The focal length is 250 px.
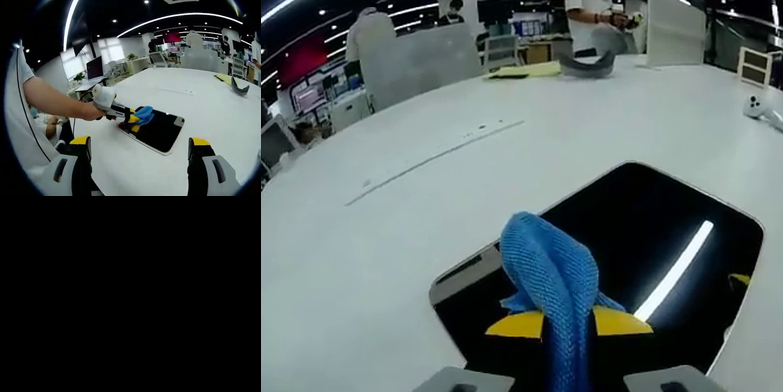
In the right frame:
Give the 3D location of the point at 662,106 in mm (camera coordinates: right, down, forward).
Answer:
(259, -173, 394)

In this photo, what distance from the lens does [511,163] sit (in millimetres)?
277

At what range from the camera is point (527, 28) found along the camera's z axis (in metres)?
5.037

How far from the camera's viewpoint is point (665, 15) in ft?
2.351

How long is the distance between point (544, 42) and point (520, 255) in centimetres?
493.1

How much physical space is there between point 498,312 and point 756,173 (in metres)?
0.317

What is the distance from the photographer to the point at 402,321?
0.455 feet

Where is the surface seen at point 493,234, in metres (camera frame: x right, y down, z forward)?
(-0.023, 0.030, 0.193)

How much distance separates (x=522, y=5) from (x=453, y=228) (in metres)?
6.700

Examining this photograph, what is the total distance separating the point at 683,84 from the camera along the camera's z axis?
1.825ft

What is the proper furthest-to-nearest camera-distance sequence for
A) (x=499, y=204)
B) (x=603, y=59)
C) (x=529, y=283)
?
(x=603, y=59) > (x=499, y=204) > (x=529, y=283)

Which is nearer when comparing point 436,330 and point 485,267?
point 436,330

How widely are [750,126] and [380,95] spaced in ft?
3.564

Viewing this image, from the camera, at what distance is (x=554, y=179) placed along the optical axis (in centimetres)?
24.1

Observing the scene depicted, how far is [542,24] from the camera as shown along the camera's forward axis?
5.079 metres

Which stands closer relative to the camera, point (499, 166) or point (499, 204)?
point (499, 204)

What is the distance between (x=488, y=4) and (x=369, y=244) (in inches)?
157.80

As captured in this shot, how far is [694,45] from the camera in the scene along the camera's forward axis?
3.078 ft

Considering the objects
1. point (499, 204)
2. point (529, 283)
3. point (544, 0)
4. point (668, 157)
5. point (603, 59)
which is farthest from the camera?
point (544, 0)

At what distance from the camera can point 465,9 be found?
14.024 ft

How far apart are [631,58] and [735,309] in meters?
1.333

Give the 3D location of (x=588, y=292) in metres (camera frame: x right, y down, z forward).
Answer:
(0.030, 0.045, 0.107)

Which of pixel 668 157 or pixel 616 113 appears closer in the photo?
pixel 668 157
